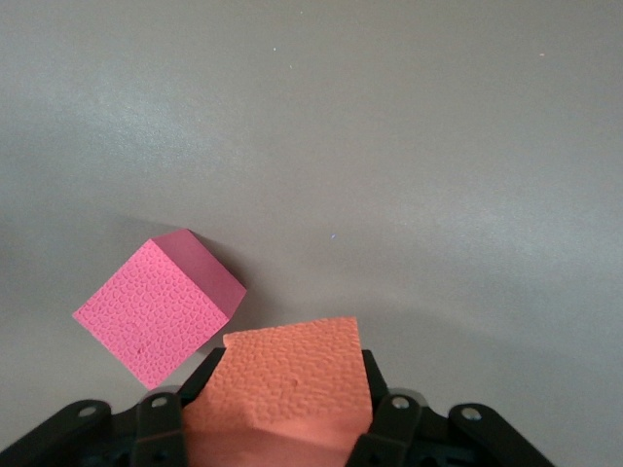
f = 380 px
The width of the pink block at (157,311) is 8.0 cm.
The actual distance between the pink block at (157,311) and the orange block at (293,380) is close to 11.2 cm.
